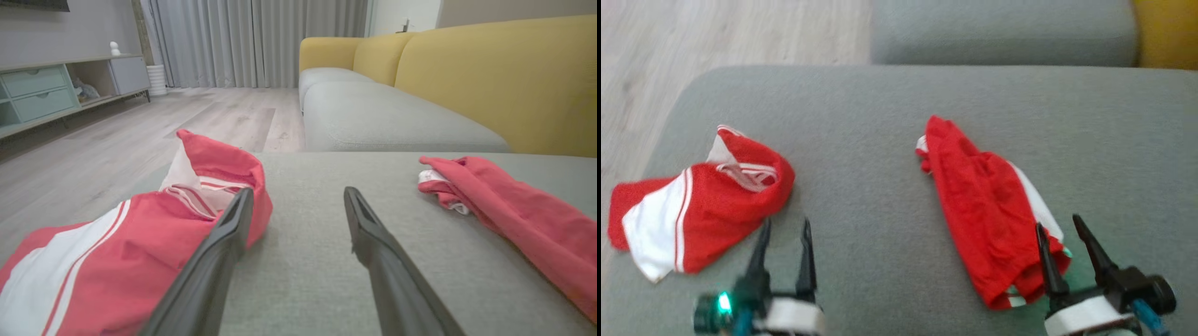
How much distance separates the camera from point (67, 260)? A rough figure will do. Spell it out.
Nineteen centimetres.
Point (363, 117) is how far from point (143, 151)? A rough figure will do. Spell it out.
One hundred thirty-one centimetres.
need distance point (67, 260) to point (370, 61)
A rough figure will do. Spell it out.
Two hundred twenty-two centimetres.
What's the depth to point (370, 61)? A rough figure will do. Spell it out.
One hundred ninety-four centimetres.
